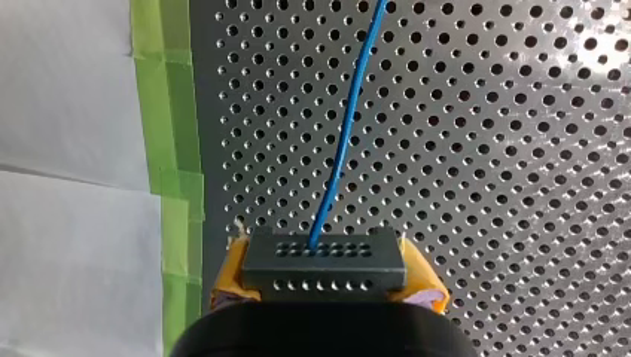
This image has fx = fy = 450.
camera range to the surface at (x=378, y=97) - 348 mm.
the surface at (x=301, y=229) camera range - 400 mm.
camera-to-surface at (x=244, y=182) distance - 392 mm.
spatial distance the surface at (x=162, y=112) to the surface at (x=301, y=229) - 156 mm.
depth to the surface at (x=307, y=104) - 360 mm.
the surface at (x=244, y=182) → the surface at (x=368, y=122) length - 120 mm.
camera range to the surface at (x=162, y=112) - 382 mm.
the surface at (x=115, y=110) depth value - 389 mm.
